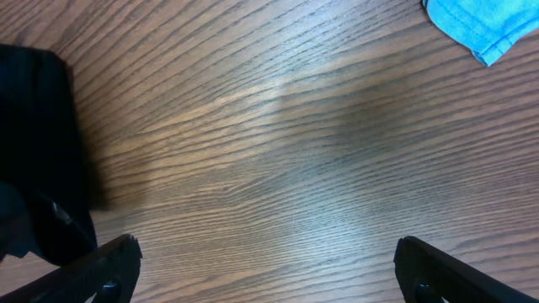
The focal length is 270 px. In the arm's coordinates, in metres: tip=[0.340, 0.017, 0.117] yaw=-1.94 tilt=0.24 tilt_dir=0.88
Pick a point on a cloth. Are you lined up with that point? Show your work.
Cloth: at (487, 23)
Spot straight below the gripper: (304, 140)
Offset right in the image ~ 0.102 m
Offset up in the image ~ 0.080 m
Image right, in the arm's axes = (cos(yaw), sin(yaw)) = (cos(-1.94), sin(-1.94)) = (-0.361, -0.933)
Image up, in the arm's axes = (-sin(yaw), cos(yaw)) = (0.933, -0.361)
Move = offset right * image right + offset up * image up = 0.102 * (-0.361, -0.933) + 0.080 * (0.933, -0.361) = (0.038, -0.124) m
Goal = tip + move = (0.340, 0.017) + (0.038, -0.124) = (0.378, -0.107) m
Distance to move = sqrt(0.038**2 + (-0.124)**2) = 0.130 m
Lined up (within 0.02 m)? 0.130 >= 0.02, so no
